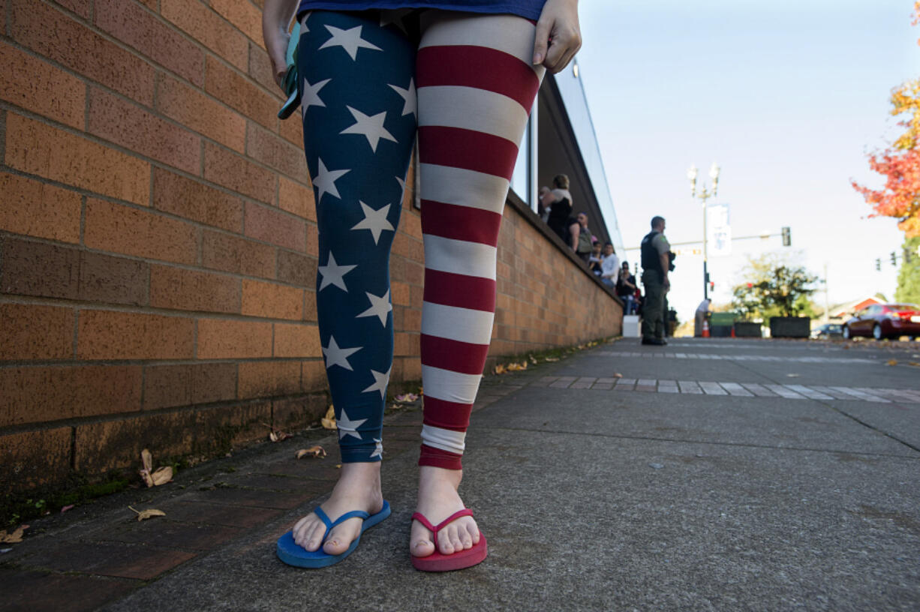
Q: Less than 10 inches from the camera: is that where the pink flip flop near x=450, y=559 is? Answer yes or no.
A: No.
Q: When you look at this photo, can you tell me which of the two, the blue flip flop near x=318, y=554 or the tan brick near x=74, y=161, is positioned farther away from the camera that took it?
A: tan brick
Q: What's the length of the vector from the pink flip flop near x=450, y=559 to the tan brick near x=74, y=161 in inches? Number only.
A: 36.2
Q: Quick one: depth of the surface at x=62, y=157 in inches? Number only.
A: 46.1
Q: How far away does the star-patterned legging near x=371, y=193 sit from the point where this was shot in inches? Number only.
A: 40.1
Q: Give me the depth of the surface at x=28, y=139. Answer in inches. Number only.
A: 43.8
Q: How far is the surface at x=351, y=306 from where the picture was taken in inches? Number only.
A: 40.2
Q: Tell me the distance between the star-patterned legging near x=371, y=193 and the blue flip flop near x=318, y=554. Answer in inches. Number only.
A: 20.1
